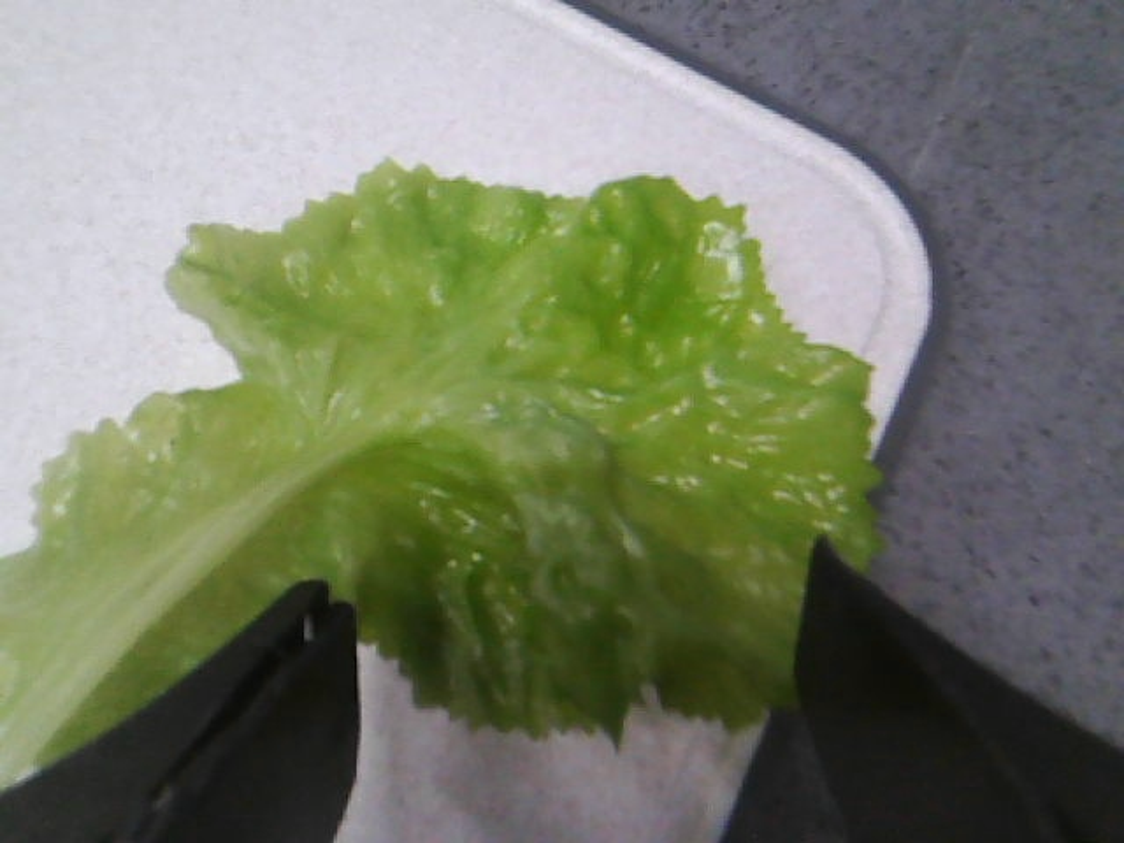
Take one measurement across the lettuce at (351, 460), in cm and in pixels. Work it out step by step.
Actual size ≈ 14.5 cm
Edges: (41, 484), (869, 421)
Size in pixels = √((869 - 41)² + (484 - 421)²) = 830 px
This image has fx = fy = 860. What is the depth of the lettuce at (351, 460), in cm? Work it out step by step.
Distance from the camera = focal length · actual size / size in pixels = 860 · 14.5 / 830 = 15.0 cm
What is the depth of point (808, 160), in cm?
20.7
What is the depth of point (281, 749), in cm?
9.2
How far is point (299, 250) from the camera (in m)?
0.17
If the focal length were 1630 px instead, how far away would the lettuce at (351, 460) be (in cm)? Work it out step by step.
Distance from the camera = focal length · actual size / size in pixels = 1630 · 14.5 / 830 = 28.5 cm
